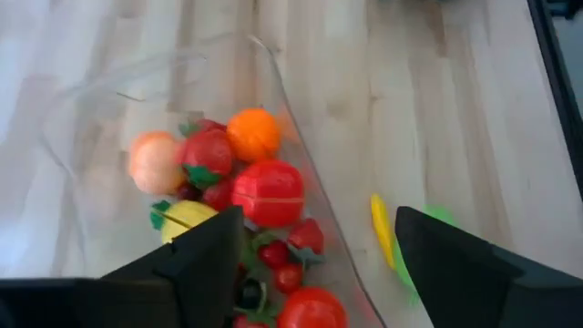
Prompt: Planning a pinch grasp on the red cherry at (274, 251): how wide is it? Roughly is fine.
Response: approx. 2 centimetres

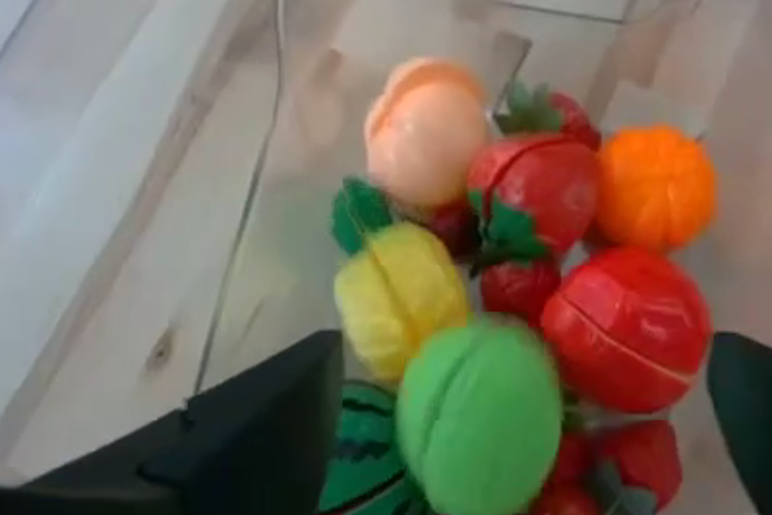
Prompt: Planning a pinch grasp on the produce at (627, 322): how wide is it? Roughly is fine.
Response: approx. 5 centimetres

